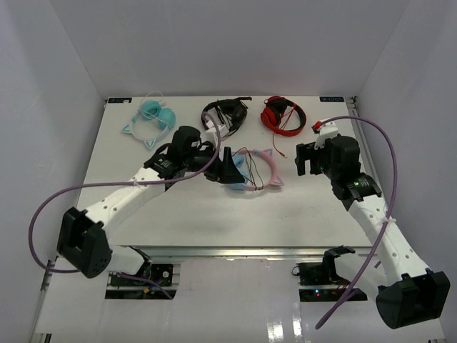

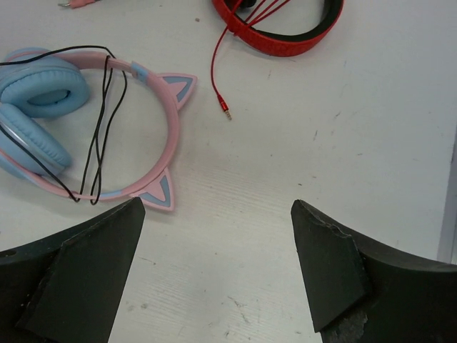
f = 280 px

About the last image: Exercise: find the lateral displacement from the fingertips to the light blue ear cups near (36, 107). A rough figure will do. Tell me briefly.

Roughly 21 centimetres to the left.

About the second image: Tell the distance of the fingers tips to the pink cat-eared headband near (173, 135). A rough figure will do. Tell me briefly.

approx 21 centimetres

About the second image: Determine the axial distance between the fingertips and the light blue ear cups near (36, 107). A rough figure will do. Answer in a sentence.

I'd say 18 centimetres.

